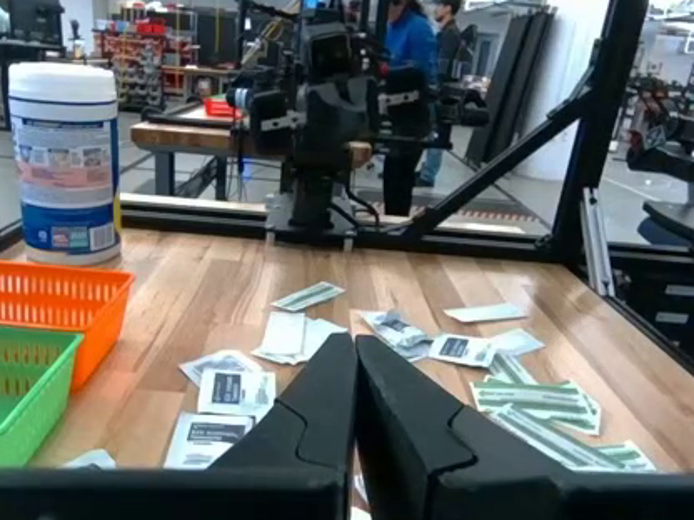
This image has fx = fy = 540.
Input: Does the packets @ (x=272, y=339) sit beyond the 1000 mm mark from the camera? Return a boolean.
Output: false
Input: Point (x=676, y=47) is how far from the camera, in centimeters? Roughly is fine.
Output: Around 403 cm.
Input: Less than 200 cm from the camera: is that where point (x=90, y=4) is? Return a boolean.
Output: false
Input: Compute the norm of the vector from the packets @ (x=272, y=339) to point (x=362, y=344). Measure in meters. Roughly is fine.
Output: It comes to 0.40 m.
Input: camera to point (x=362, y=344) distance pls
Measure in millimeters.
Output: Around 101 mm.
